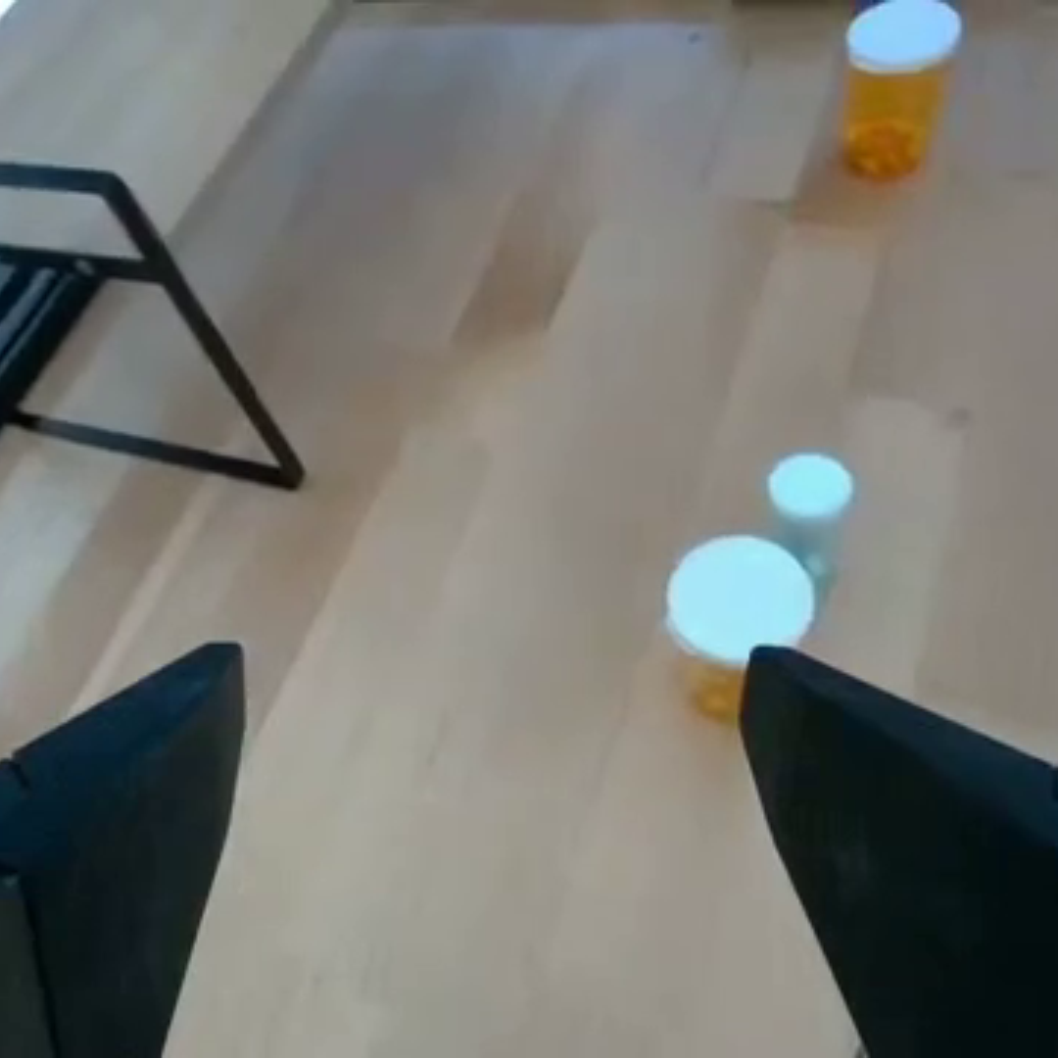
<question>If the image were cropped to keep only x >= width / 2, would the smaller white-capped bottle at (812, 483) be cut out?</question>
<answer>no</answer>
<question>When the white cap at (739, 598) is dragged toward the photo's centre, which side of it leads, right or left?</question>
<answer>left</answer>
